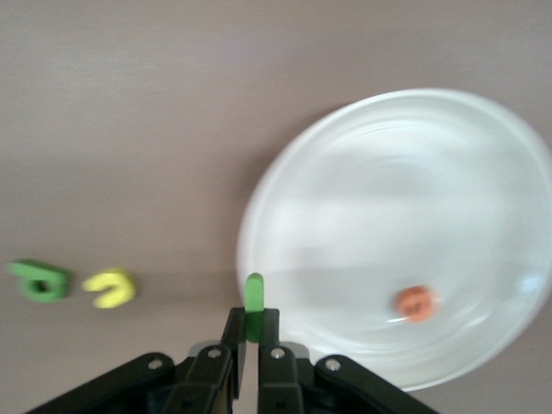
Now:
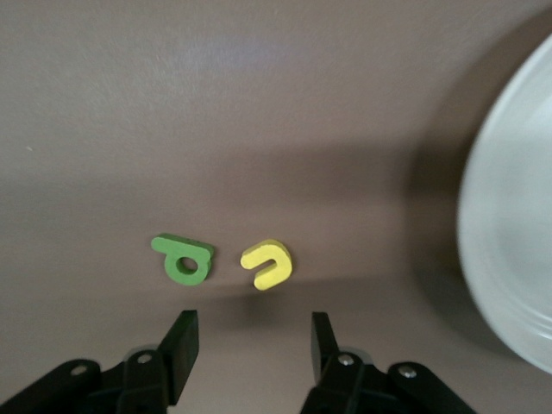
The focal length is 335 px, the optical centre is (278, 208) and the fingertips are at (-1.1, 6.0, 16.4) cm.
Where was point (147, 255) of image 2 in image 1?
[8, 276]
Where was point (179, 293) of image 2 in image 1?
[31, 309]
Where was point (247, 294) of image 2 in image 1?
[92, 311]
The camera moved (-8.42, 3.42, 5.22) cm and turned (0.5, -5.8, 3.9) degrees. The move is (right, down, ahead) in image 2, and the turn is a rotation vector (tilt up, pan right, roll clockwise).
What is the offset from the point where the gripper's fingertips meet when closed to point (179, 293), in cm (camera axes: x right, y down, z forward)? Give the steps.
Match in image 1: (31, 309)
Lens distortion: small
Corrected for the turn = (31, 309) rotated by (-0.5, 5.8, -3.9) degrees = (86, 320)
Disparity in x = 86 − 179 = -93 px
Pixels from centre = 86 − 278 = -192 px
Depth = (focal length × move right − pixels from centre × move ahead) / disparity = (335 × (-8.42) − (-192) × 5.22) / (-93) = (-2820.7 − (-1002.24)) / (-93) = -1818.46 / (-93) = 19.6 cm
Right of the camera = (x − centre x) × depth / focal length = (179 − 278) × 19.6 / 335 = -5.8 cm
Down from the camera = (y − centre y) × depth / focal length = (293 − 208) × 19.6 / 335 = 5.0 cm
From the fingertips = (right, down, depth) − fingertips = (-5.8, 5.0, 19.6) − (-1.1, 6.0, 16.4) = (-4.7, -1.0, 3.2) cm
Is that point where the fingertips would close? no
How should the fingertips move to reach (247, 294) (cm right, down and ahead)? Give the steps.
Match in image 1: (92, 311)
Lens distortion: small
Corrected for the turn = (92, 311) rotated by (-0.5, 5.8, -3.9) degrees = (141, 320)
Disparity in x = 141 − 247 = -106 px
Pixels from centre = 141 − 278 = -137 px
Depth = (focal length × move right − pixels from centre × move ahead) / disparity = (335 × (-8.42) − (-137) × 5.22) / (-106) = (-2820.7 − (-715.14)) / (-106) = -2105.56 / (-106) = 19.9 cm
Right of the camera = (x − centre x) × depth / focal length = (247 − 278) × 19.9 / 335 = -1.8 cm
Down from the camera = (y − centre y) × depth / focal length = (294 − 208) × 19.9 / 335 = 5.1 cm
From the fingertips = (right, down, depth) − fingertips = (-1.8, 5.1, 19.9) − (-1.1, 6.0, 16.4) = (-0.7, -0.9, 3.5) cm
Is that point where the fingertips would close? no
